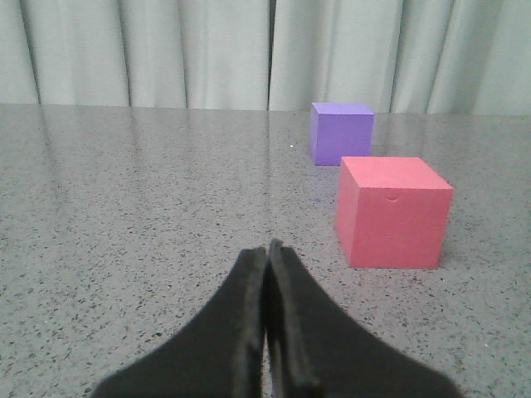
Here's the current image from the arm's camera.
Q1. If a function returns true when its first argument is nearer the camera, does `check(the purple cube at pixel (x=342, y=124), the pink cube at pixel (x=393, y=199))` return true?
A1. no

Q2. Of right or left, which half of the picture contains the pink cube at pixel (x=393, y=199)?
A2. right

